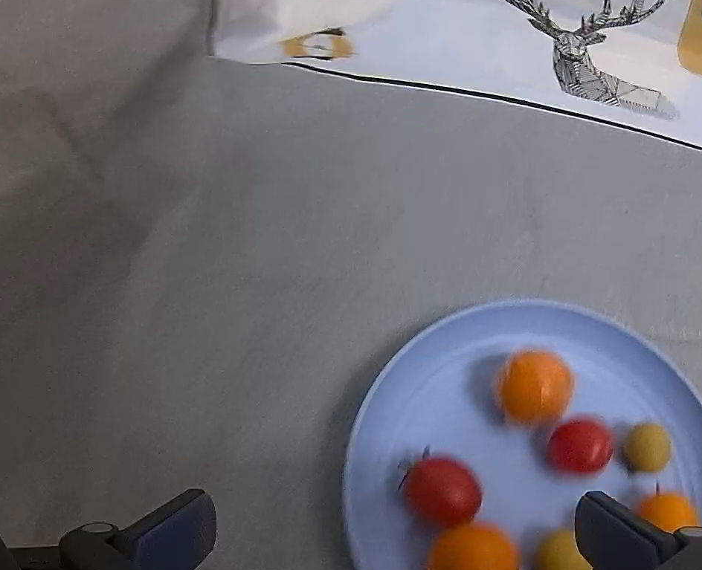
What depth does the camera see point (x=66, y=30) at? 8.8 inches
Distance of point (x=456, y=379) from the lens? 10.2 inches
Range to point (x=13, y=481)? 7.2 inches
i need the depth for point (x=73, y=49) 8.8 inches
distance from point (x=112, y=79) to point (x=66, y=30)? 1.5 inches
